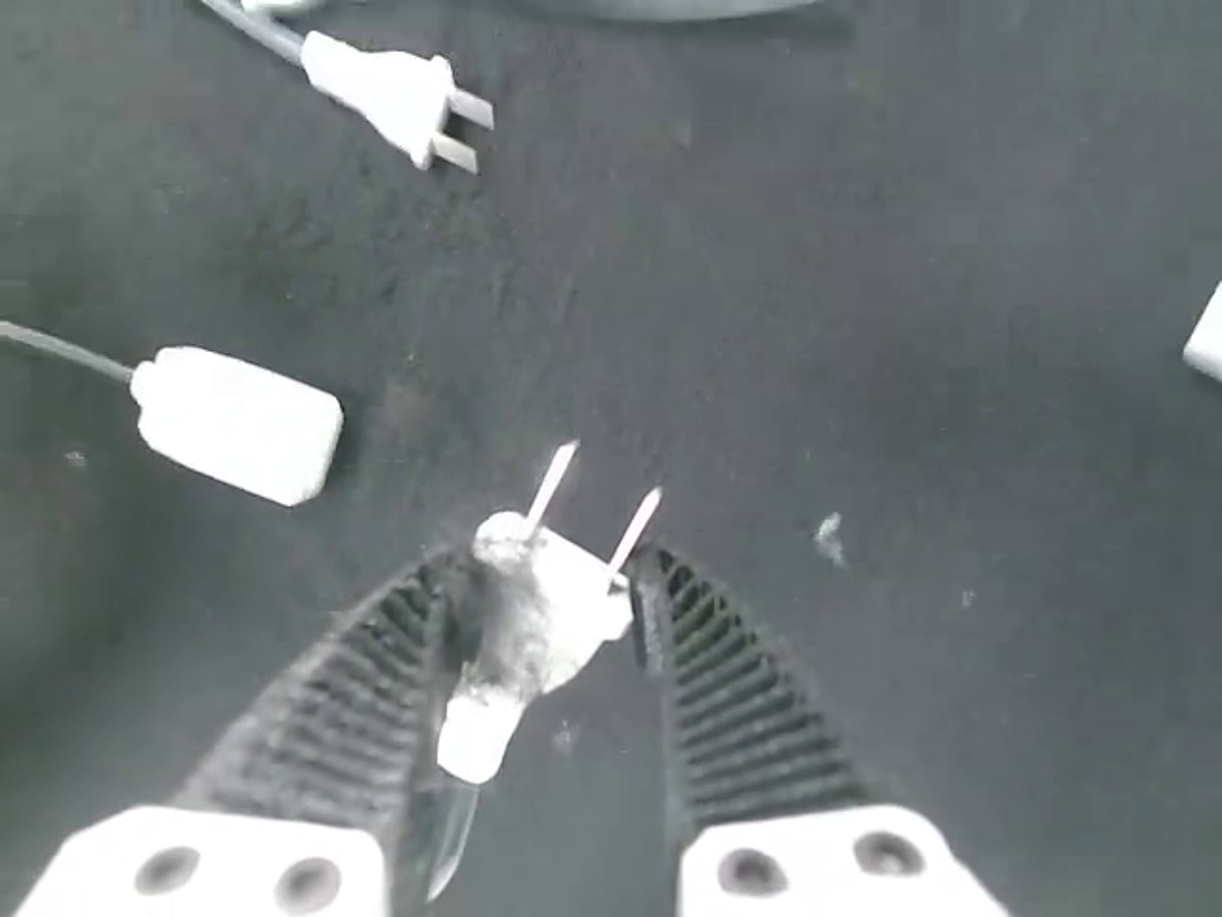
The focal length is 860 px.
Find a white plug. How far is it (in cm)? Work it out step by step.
Position in the image: (405, 94)
Opposite edges: (374, 126), (425, 59)
Span in pixels = √((425 - 374)² + (126 - 59)²) = 84 px
Actual span ≈ 2.4 cm
Distance from the camera = focal length × actual span / span in pixels = 860 × 2.4 / 84 = 24.6 cm
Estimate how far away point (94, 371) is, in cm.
26.0
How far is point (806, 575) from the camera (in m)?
0.272
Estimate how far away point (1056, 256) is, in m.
0.261
